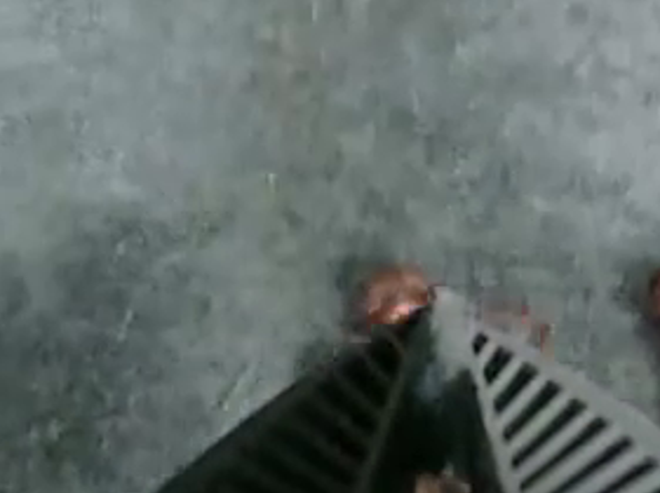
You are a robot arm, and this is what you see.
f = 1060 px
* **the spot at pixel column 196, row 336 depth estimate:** 24 cm
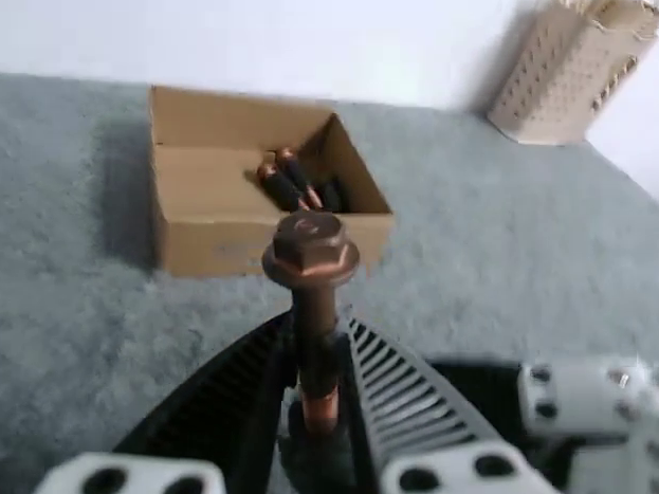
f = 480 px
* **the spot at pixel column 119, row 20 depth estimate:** 42 cm
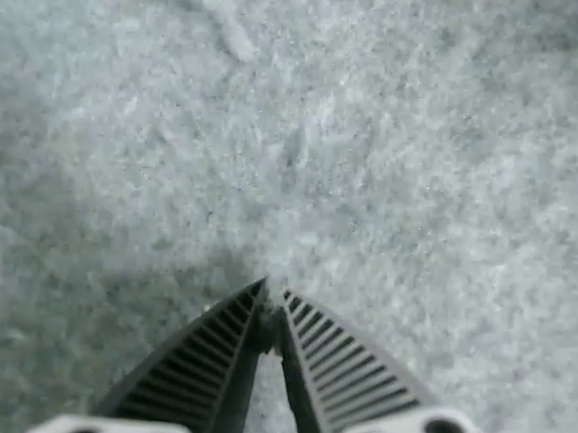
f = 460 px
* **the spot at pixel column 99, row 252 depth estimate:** 14 cm
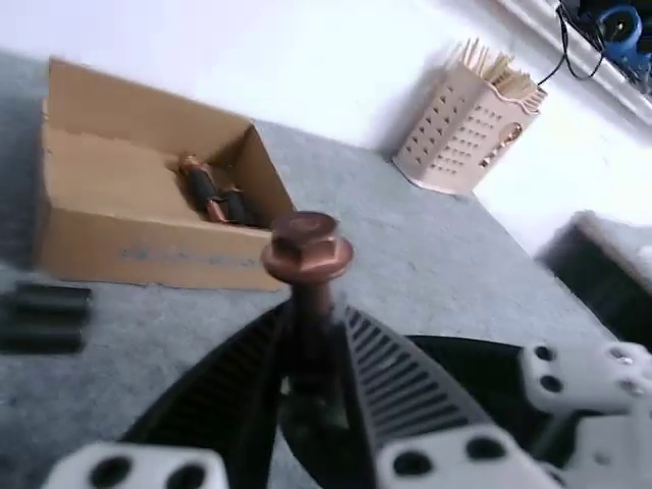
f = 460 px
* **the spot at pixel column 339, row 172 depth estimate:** 46 cm
